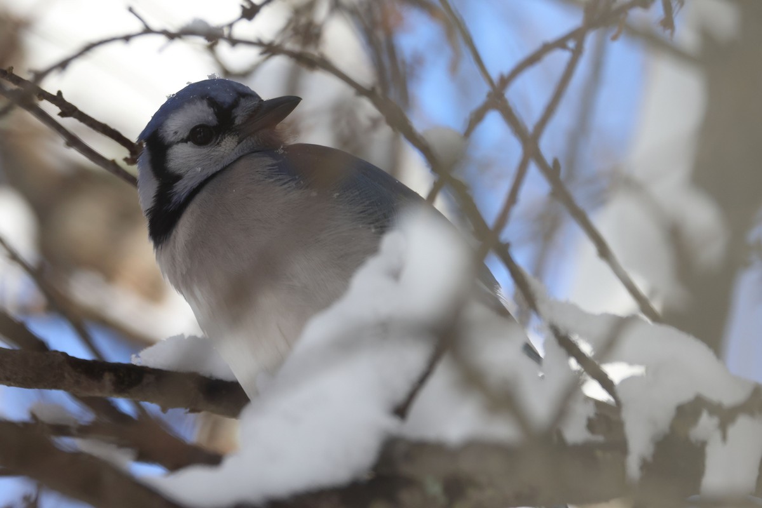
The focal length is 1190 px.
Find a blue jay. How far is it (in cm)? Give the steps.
Position in the image: (256, 218)
Opposite edges: (178, 94), (317, 310)
Size in pixels = sqrt((317 - 178)^2 + (310 - 94)^2) = 257 px
True size: about 8.3 cm
Depth = focal length * true size / size in pixels = 1190 * 8.3 / 257 = 38.4 cm
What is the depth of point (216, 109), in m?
0.44
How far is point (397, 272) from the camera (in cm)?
32.6
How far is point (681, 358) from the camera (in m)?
0.33
